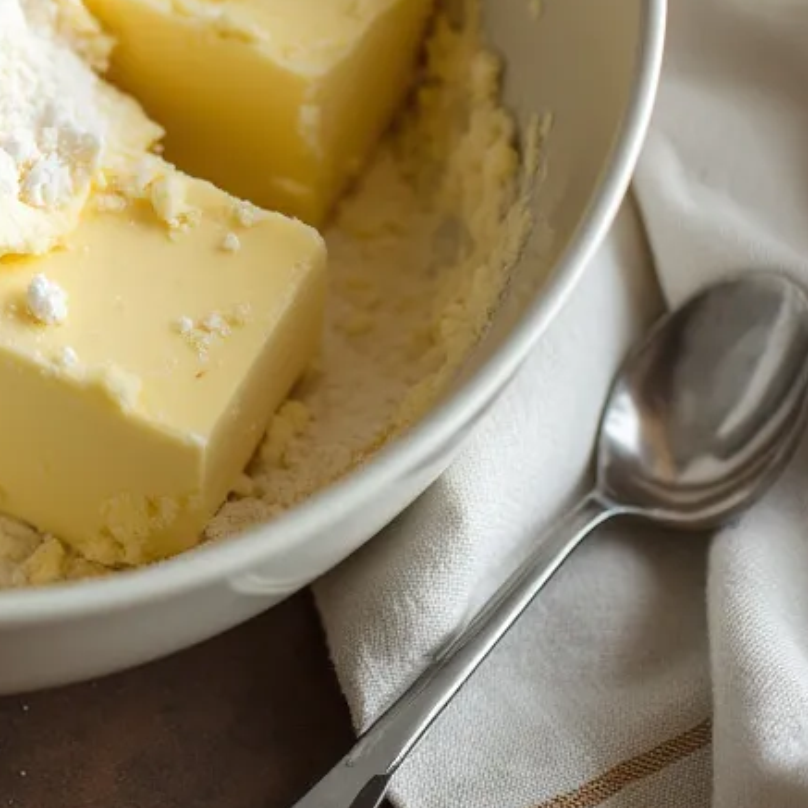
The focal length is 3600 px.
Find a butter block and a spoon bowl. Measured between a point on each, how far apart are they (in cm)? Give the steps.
Butter block: pixel (71, 365), depth ≈ 60.8 cm
Spoon bowl: pixel (710, 404), depth ≈ 64.9 cm
Difference across the image ≈ 11.8 cm
Depth difference = 64.9 - 60.8 = 4.1 cm
Total distance = sqrt(difference across the image^2 + depth difference^2) = sqrt(11.8^2 + 4.1^2) = 12.5 cm
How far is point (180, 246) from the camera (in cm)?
63.0
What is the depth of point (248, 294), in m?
0.623
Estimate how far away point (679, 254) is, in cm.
66.7
